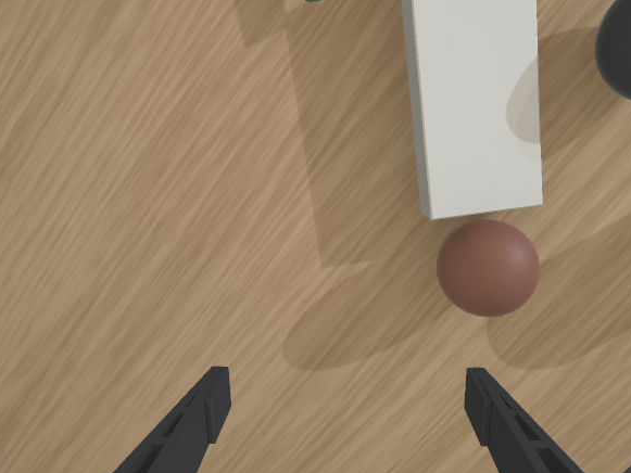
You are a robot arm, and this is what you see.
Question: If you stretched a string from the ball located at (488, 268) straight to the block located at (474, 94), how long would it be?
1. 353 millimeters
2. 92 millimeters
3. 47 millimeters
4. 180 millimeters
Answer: 2.

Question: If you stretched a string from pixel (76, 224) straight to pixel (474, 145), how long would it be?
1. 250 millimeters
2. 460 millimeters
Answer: 1.

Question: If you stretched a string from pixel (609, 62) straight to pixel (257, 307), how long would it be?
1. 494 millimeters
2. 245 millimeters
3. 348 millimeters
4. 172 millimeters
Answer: 2.

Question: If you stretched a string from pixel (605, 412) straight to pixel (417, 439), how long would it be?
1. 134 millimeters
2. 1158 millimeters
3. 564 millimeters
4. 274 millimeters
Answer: 1.

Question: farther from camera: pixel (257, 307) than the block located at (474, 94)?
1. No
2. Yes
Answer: 2.

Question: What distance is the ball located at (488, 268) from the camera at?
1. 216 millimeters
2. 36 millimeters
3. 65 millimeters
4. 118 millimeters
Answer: 1.

